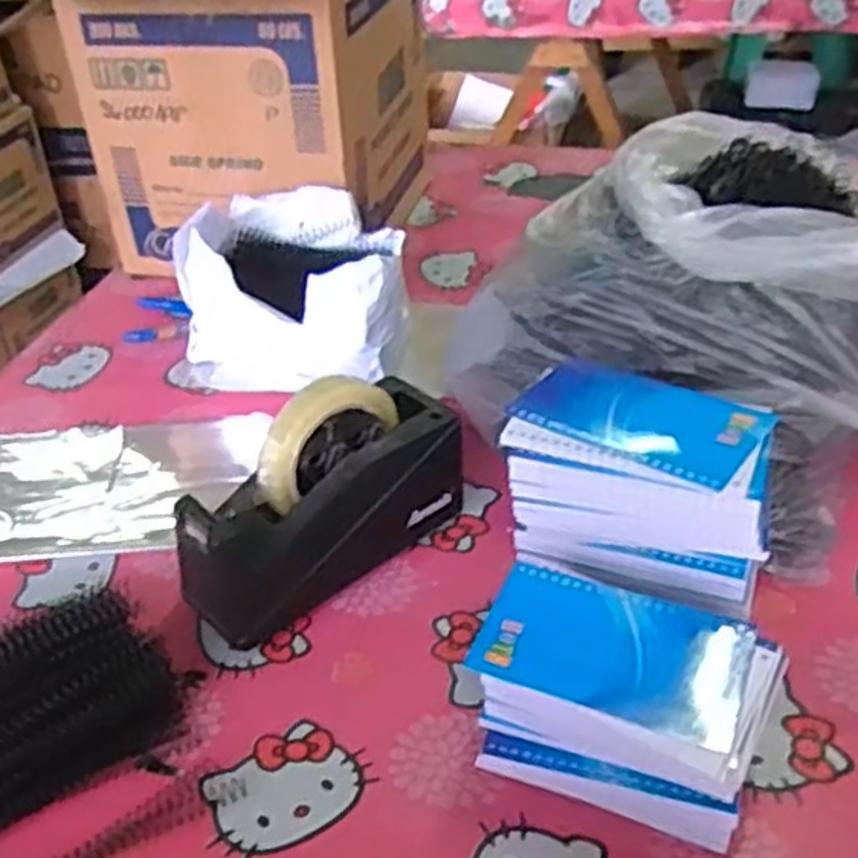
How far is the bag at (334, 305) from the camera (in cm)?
86.0
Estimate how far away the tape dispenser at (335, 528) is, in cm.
63.1
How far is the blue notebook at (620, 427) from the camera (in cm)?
52.8
